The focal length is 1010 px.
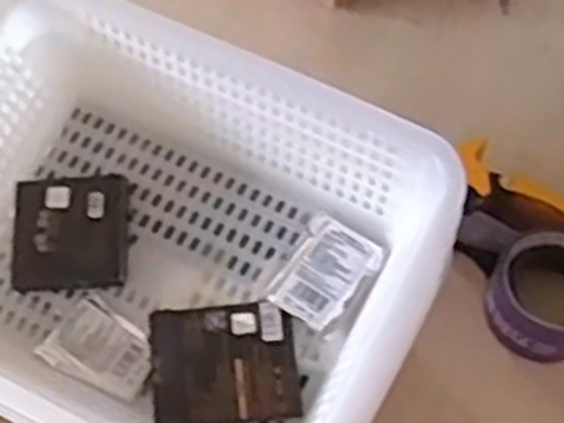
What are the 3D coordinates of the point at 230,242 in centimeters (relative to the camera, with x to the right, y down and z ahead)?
(-3.7, 2.2, 72.0)

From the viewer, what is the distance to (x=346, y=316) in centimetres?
68.3

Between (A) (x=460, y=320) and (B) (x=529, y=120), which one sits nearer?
(A) (x=460, y=320)

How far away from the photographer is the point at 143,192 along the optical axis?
0.732 m

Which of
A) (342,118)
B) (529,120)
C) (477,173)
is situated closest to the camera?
(342,118)

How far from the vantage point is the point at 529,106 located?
94.2 cm

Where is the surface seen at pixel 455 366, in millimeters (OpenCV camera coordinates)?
(133, 118, 766)

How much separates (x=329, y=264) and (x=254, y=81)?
13.4 cm

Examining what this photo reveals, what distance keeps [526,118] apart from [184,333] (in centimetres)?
41.7

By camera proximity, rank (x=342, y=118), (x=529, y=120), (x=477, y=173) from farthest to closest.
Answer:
(x=529, y=120) > (x=477, y=173) > (x=342, y=118)

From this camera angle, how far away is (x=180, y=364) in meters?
0.669

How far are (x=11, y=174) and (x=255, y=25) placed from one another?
0.318 meters

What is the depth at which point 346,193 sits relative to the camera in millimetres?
705

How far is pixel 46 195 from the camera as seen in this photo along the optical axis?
722 mm

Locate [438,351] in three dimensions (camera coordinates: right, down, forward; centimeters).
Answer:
(11.9, 10.7, 76.6)

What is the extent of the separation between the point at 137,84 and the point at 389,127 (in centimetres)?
19.6

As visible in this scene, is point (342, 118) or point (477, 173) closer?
point (342, 118)

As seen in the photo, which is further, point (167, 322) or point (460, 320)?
point (460, 320)

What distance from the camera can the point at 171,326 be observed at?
68.8 centimetres

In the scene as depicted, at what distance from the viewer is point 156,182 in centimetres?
73.7

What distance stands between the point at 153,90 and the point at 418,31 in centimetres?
32.5

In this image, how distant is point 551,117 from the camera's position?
3.082ft

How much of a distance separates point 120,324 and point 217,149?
0.485 ft
